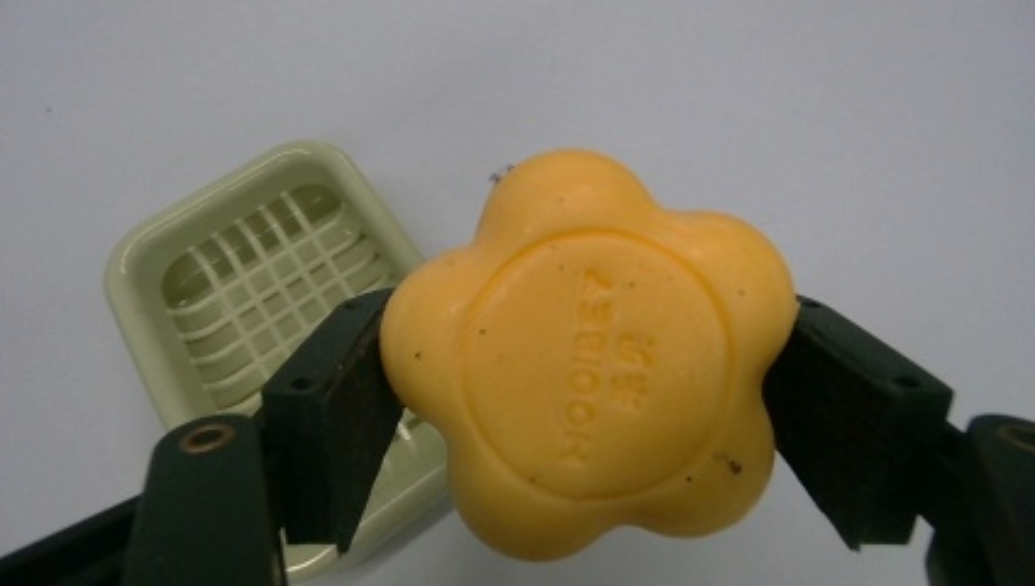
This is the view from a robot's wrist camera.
Is the part of the soap dish at (235, 269) lost if only the right half of the frame is kept?
yes
Would a gripper starting at the left edge of the image have less or more risk of hitting the soap dish at (235, 269) than one at the right edge?
more
